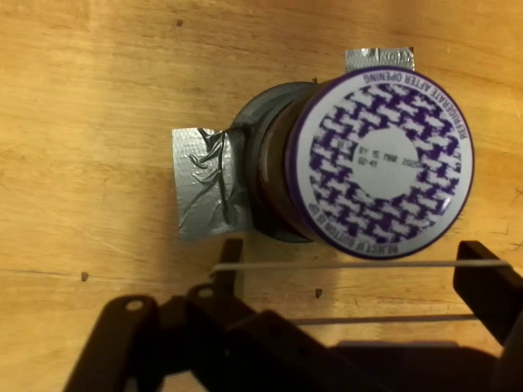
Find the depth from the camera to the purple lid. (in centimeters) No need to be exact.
Around 13 centimetres
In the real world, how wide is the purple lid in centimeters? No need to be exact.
Around 7 centimetres
